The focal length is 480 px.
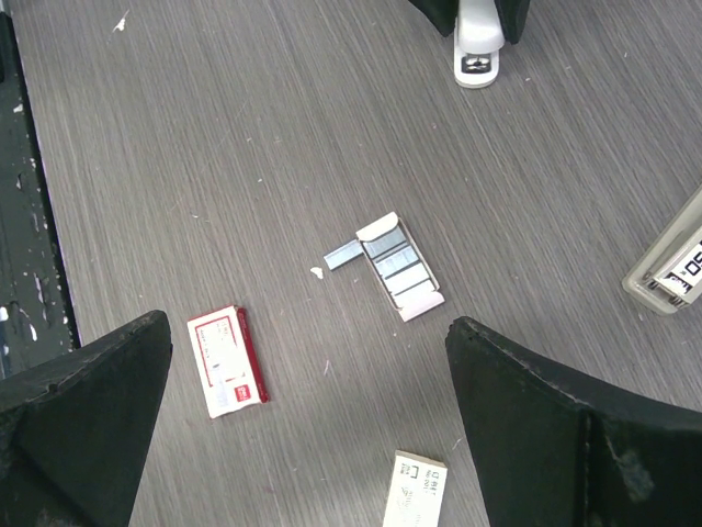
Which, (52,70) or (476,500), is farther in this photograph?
(52,70)

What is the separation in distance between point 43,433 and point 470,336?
0.101 meters

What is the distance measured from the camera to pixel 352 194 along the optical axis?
1.111ft

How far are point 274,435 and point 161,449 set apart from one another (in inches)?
3.30

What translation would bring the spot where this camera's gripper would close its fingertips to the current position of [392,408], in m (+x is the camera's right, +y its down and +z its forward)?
(0.040, 0.075, 0.161)

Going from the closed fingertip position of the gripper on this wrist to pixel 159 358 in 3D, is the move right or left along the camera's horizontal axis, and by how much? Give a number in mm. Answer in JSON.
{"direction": "left", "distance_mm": 43}

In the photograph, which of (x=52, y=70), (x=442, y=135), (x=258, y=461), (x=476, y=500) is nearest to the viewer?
(x=476, y=500)

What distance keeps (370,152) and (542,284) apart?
0.146m

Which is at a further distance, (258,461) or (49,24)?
(49,24)

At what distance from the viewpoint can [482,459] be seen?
122 millimetres

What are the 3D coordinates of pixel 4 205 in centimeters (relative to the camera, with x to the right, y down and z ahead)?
(-29.0, -4.8, 37.5)

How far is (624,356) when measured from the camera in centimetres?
29.8

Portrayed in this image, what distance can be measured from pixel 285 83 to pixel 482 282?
0.207 m

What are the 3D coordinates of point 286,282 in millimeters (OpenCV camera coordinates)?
(-46, 14, 334)

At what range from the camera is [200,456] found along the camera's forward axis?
320 millimetres

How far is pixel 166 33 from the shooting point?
1.262ft

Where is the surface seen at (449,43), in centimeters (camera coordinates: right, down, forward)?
(7.0, -15.9, 34.9)

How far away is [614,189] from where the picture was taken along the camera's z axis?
0.316m

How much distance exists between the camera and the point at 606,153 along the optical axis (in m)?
0.321

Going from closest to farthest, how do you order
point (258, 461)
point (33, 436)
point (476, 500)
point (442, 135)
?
point (33, 436), point (476, 500), point (258, 461), point (442, 135)

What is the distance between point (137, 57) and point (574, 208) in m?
0.356

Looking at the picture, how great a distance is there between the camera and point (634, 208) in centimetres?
31.3

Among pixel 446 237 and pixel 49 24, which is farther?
pixel 49 24

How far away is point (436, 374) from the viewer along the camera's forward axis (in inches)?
12.20

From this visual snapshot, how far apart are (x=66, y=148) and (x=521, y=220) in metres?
0.360

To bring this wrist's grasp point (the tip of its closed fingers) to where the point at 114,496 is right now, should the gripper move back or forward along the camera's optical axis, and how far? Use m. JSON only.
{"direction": "back", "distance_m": 0.044}

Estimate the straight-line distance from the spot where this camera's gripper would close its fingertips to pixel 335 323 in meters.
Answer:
0.177
